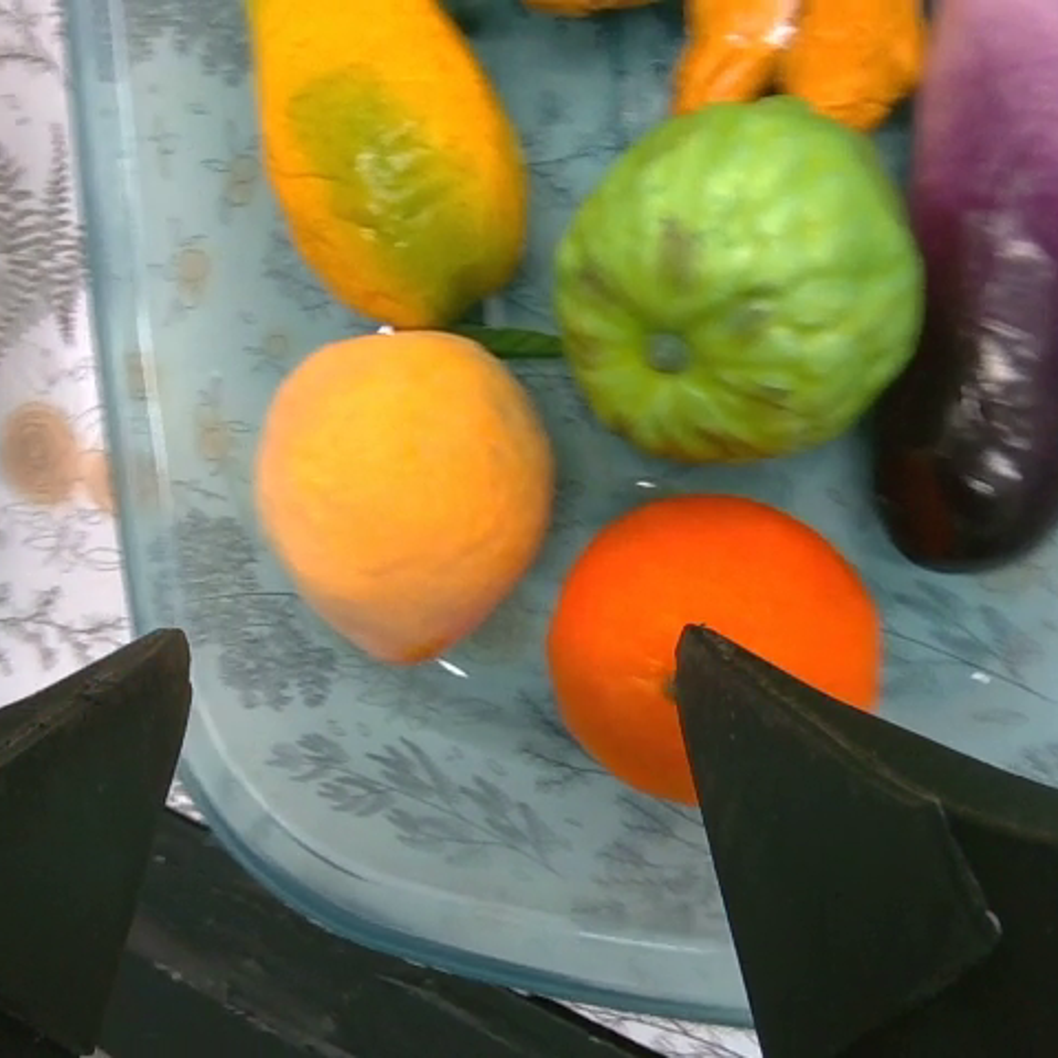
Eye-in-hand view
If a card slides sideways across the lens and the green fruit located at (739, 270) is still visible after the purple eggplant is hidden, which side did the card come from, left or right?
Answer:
right
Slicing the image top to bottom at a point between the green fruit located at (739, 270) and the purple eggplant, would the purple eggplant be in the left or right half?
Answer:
right
